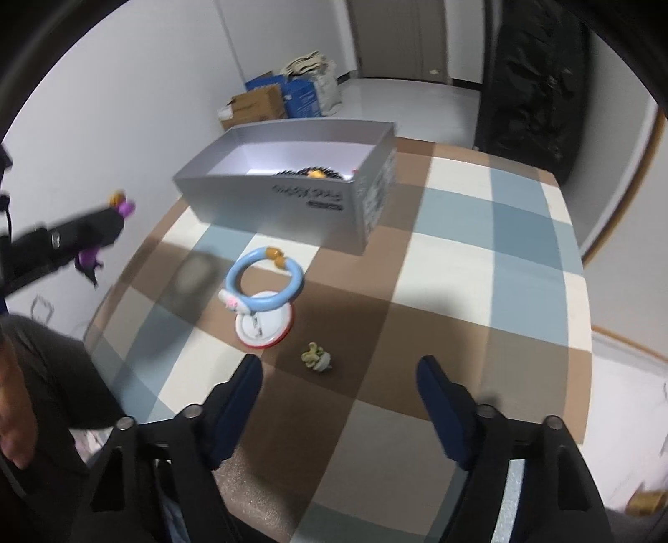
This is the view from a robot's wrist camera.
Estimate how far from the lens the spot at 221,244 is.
211 millimetres
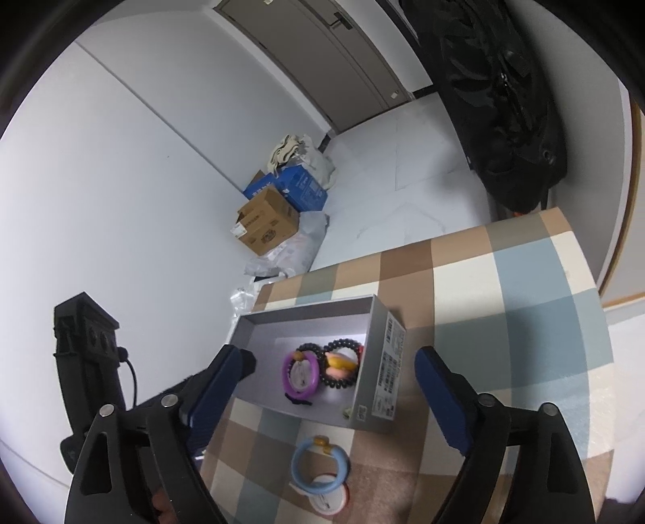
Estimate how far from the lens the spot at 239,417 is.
269 millimetres
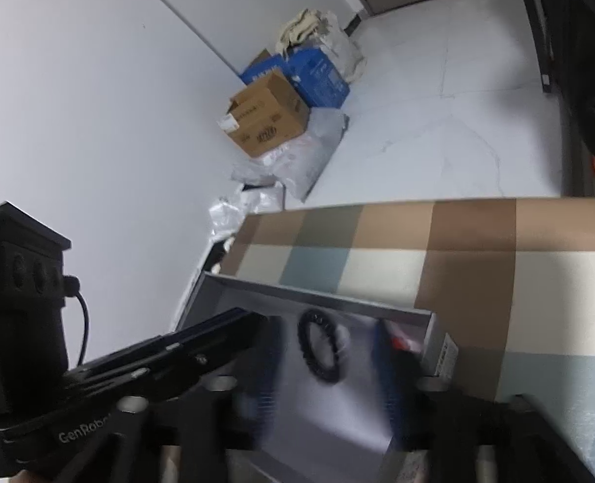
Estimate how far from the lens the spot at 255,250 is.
311 millimetres
